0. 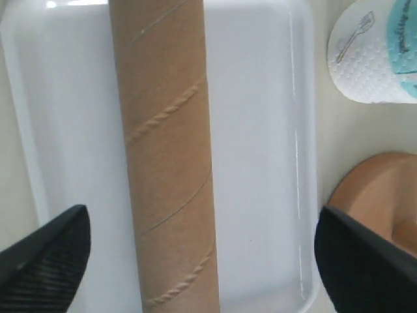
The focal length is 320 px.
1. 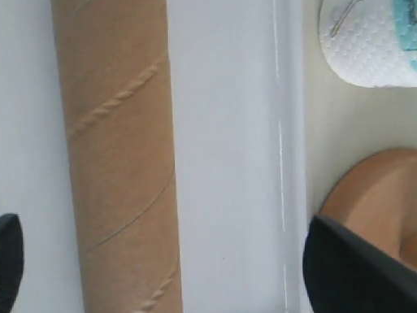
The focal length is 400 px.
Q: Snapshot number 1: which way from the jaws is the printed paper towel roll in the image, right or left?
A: Right.
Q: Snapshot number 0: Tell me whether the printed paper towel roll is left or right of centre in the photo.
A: Right.
